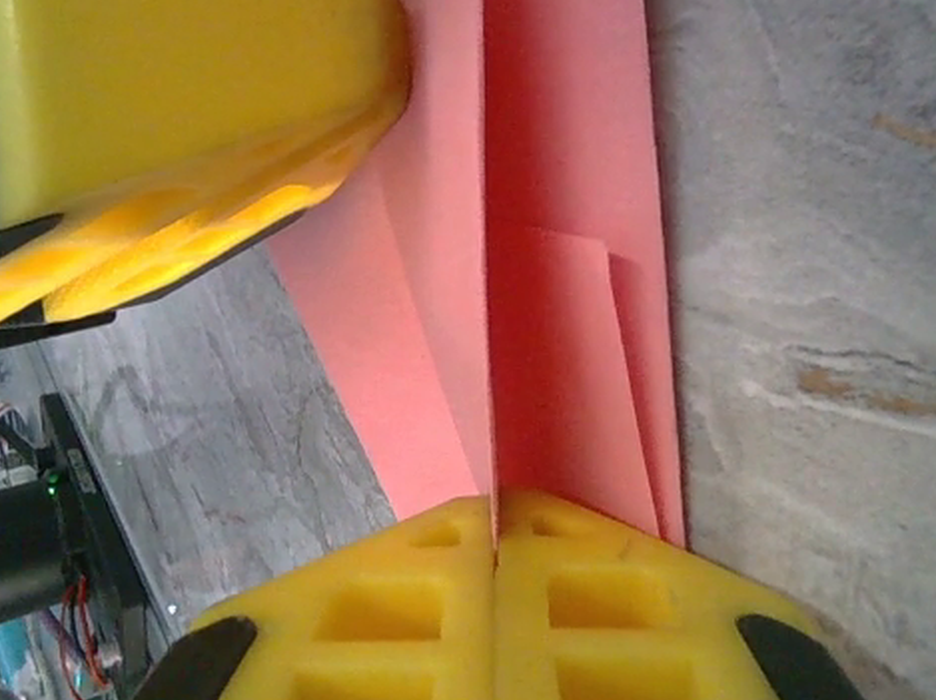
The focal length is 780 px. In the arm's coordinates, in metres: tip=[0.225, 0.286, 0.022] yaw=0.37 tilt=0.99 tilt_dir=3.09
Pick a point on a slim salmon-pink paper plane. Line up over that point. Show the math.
Slim salmon-pink paper plane: at (477, 284)
Spot straight below the gripper: (544, 514)
Gap right in the picture ≈ -0.001 m
Gap up in the picture ≈ 0.030 m
Picture right, in the arm's axes = (cos(yaw), sin(yaw)) = (cos(0.37), sin(0.37)) = (0.932, 0.362)
Picture up, in the arm's axes = (-sin(yaw), cos(yaw)) = (-0.362, 0.932)
Move = gap right × picture right + gap up × picture up = -0.001 × (0.932, 0.362) + 0.030 × (-0.362, 0.932) = (-0.012, 0.028) m
New position = tip + move = (0.225, 0.286) + (-0.012, 0.028) = (0.213, 0.314) m
Length of the move = √((-0.012)² + 0.028²) = 0.030 m
Lined up before moving (within 0.02 m)? 0.030 ≥ 0.02, so no
